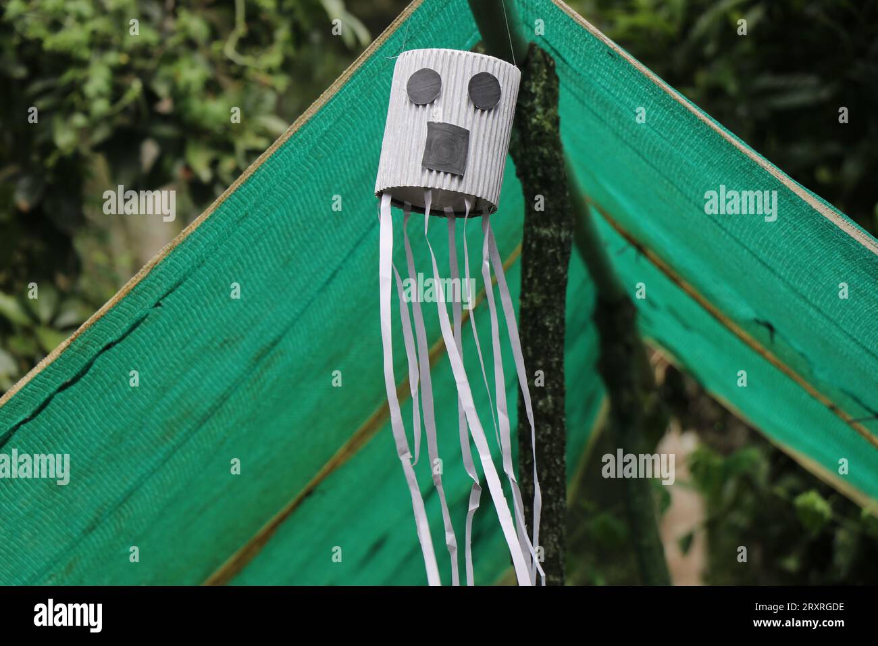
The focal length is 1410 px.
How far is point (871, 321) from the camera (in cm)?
107.3
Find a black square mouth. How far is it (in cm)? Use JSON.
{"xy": [446, 148], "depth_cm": 92.4}
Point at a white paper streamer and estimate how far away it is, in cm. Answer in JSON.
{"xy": [392, 388], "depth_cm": 92.9}
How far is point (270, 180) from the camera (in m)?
1.05
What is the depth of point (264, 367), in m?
1.21
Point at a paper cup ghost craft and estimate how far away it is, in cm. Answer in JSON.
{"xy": [454, 186], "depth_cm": 92.6}
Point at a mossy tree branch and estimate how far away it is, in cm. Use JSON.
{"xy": [544, 300], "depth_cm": 110.2}
